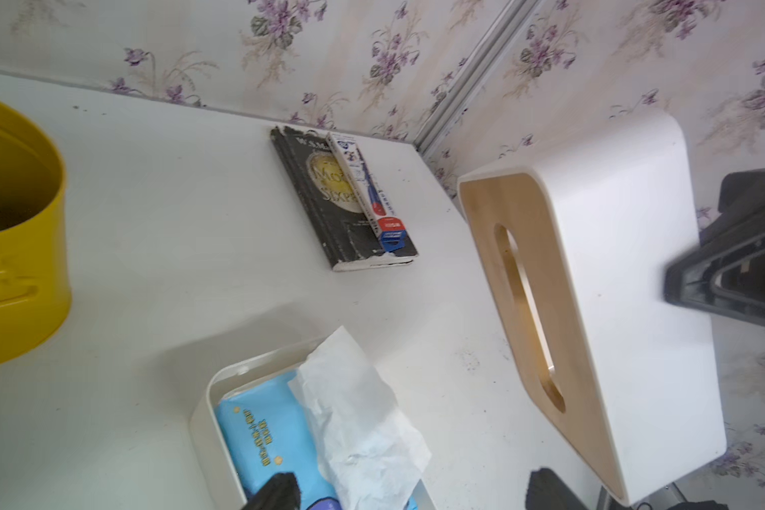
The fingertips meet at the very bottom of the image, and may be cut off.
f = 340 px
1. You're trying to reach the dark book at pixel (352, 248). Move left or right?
left
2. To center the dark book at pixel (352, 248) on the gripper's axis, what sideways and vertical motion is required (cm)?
8.0 to the left, then 6.0 down
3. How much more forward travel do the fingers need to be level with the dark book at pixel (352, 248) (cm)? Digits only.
34.9
